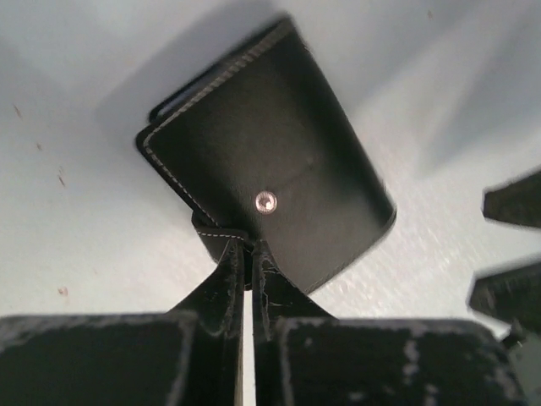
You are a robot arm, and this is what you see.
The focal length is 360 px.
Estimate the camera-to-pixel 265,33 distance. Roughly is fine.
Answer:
About 138 mm.
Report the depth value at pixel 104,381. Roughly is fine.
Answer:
About 29 mm.
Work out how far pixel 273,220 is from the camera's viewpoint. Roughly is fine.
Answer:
About 150 mm.
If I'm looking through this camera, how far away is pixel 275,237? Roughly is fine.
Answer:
About 153 mm.
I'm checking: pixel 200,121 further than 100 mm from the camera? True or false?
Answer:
True.
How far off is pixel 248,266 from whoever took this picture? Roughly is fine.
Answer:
About 116 mm.
